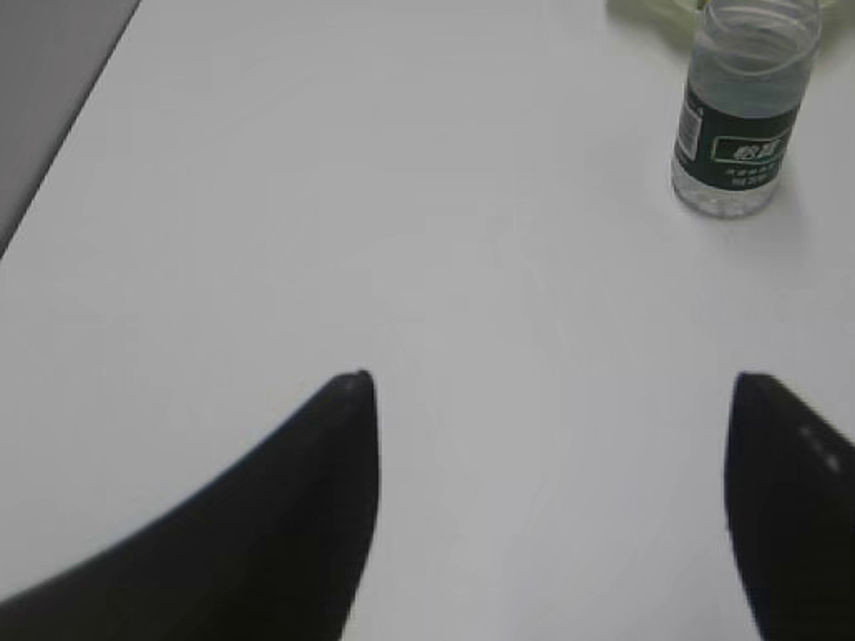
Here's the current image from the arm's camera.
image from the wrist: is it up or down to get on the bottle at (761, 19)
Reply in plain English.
Head up to aim at the bottle at (761, 19).
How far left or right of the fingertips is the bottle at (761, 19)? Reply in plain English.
My estimate is 0.097 m right.
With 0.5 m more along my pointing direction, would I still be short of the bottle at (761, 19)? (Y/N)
N.
